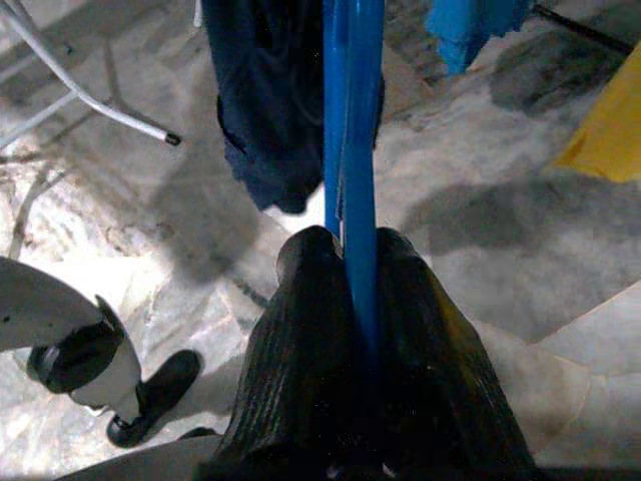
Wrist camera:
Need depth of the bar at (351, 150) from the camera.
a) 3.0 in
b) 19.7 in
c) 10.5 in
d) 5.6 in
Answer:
a) 3.0 in
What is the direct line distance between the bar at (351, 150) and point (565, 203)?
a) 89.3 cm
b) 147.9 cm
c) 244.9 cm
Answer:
a) 89.3 cm
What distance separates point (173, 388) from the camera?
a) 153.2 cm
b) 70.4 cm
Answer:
b) 70.4 cm
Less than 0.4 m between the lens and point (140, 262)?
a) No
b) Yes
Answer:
a) No
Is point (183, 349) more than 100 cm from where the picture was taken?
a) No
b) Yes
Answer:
a) No
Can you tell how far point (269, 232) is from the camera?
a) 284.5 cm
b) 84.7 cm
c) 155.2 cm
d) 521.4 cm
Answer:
b) 84.7 cm
